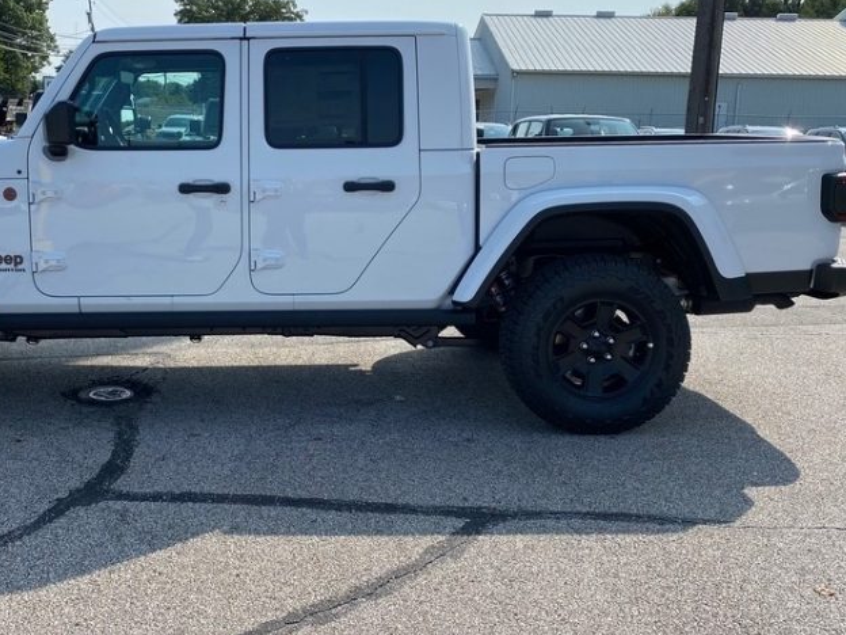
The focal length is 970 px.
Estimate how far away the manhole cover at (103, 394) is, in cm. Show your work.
Endpoints: (77, 394), (135, 394)
Real size ~ 35.3 cm
Size in pixels = 135 - 77 = 58 px
Depth = focal length * real size / size in pixels = 970 * 35.3 / 58 = 590.4 cm
